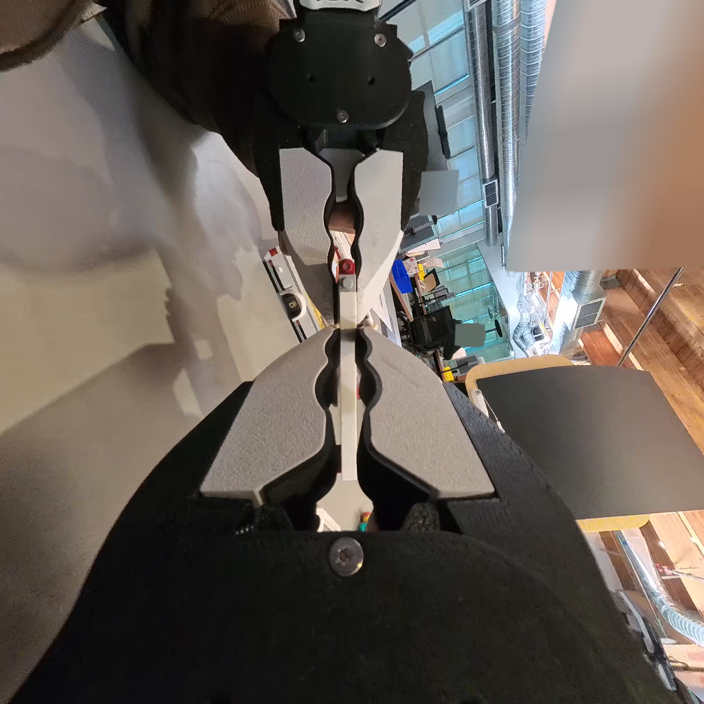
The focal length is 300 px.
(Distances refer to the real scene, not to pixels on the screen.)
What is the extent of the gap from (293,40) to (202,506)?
0.668 feet

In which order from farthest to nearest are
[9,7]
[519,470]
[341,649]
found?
1. [9,7]
2. [519,470]
3. [341,649]

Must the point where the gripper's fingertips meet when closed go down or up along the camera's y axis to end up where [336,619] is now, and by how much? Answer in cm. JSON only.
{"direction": "down", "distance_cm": 4.7}

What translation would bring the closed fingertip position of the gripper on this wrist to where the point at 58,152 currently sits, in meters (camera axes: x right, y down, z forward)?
(-0.145, -0.091, 0.002)

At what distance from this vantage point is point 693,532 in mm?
3863

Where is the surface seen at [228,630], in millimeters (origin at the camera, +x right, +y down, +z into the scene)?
(-18, 40, 42)

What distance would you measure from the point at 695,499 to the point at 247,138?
2.828 ft

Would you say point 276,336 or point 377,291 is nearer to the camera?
point 377,291

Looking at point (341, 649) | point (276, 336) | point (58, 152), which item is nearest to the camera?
point (341, 649)

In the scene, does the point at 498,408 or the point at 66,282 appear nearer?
the point at 66,282

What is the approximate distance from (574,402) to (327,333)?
2.263 feet

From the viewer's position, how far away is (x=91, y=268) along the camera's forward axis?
0.145m

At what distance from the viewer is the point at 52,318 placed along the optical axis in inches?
4.91

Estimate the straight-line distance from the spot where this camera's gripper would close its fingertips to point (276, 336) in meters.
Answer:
0.152

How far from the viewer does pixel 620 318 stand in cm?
420.1

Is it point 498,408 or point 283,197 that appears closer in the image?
point 283,197

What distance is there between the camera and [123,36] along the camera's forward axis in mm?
202

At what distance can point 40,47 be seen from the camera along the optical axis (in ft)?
0.401

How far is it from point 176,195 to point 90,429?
170mm

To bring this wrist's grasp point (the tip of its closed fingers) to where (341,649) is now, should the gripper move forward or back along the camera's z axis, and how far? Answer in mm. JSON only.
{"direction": "back", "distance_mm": 104}

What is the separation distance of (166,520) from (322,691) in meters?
0.041

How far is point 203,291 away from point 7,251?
0.097 metres

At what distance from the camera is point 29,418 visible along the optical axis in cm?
11.0

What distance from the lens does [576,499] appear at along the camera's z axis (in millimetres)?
518

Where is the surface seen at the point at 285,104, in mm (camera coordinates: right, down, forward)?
(-33, -123, 147)

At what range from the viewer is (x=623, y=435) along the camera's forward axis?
580 mm

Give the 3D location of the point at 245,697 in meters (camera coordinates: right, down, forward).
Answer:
(-0.013, 0.043, 0.037)
